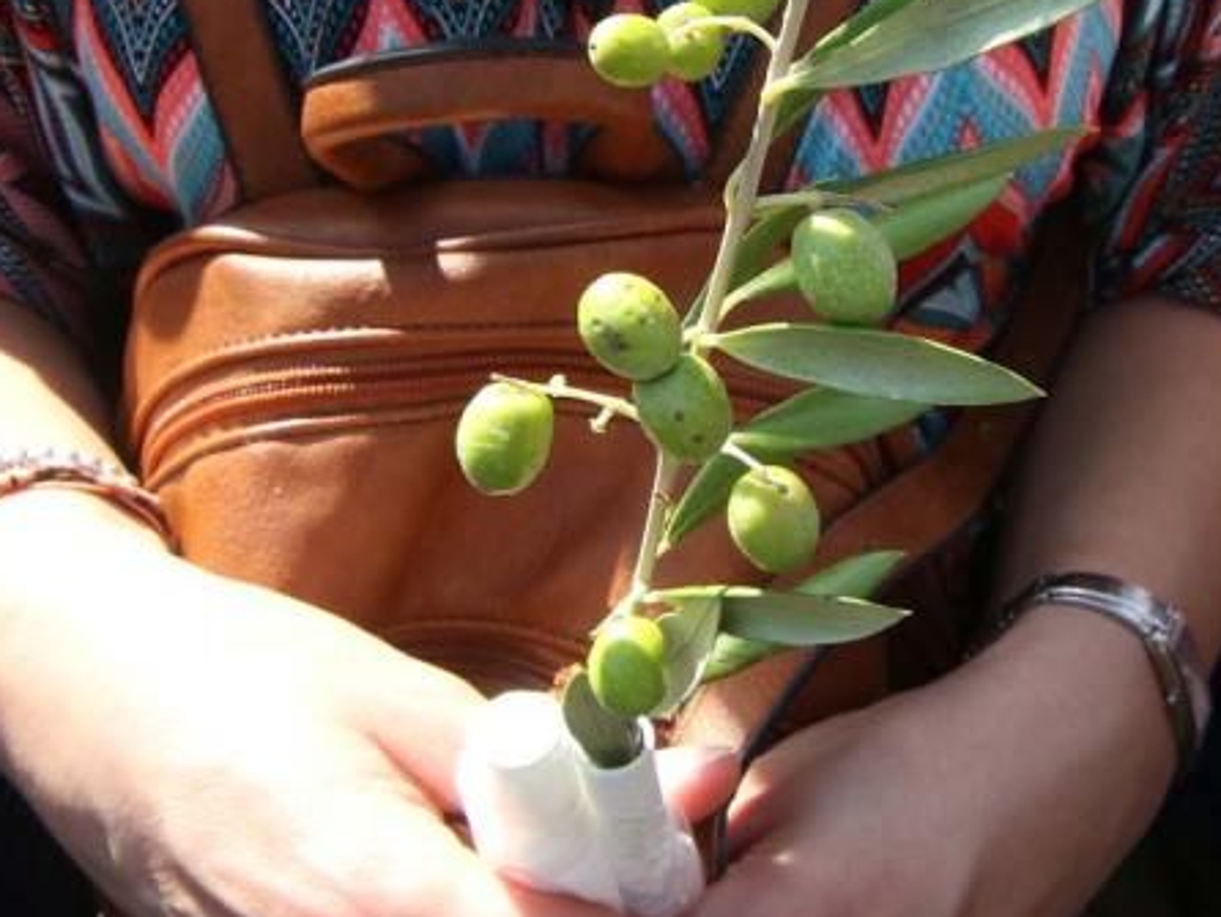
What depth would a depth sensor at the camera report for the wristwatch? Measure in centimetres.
Approximately 66.5 centimetres
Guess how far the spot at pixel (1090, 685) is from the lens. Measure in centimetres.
Approximately 65.1 centimetres
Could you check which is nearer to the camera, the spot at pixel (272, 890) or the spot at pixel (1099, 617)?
The spot at pixel (272, 890)
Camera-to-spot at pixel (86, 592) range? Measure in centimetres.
Approximately 61.3 centimetres
